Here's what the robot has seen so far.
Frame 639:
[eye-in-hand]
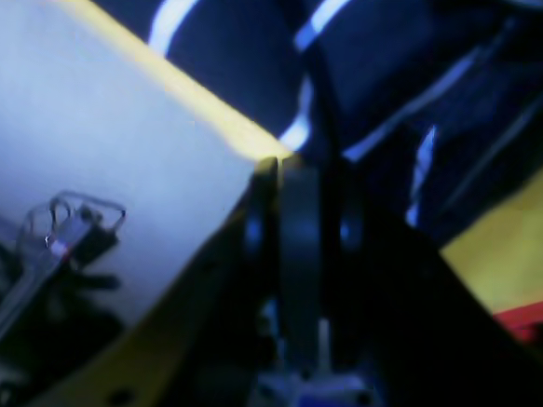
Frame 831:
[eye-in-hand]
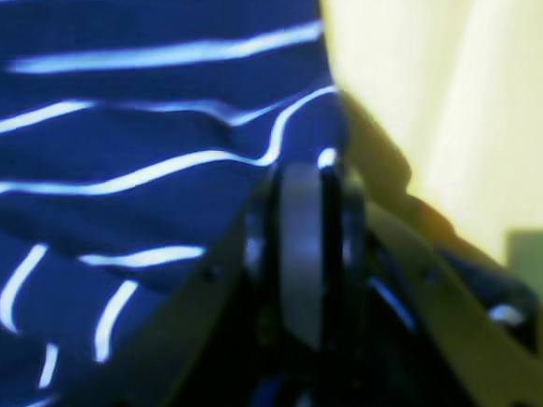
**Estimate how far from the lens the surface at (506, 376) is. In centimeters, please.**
6.0 centimeters

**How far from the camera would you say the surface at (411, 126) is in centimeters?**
15.3 centimeters

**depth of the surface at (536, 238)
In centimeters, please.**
14.3 centimeters

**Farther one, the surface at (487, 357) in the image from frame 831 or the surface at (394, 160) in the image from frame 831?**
The surface at (394, 160) in the image from frame 831

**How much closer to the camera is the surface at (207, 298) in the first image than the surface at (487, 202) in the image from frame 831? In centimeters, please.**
6.8 centimeters

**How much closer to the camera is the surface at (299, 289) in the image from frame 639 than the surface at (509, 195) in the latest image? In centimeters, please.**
5.0 centimeters

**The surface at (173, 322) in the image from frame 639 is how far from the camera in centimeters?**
7.4 centimeters

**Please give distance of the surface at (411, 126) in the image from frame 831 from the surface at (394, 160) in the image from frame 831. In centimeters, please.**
1.2 centimeters

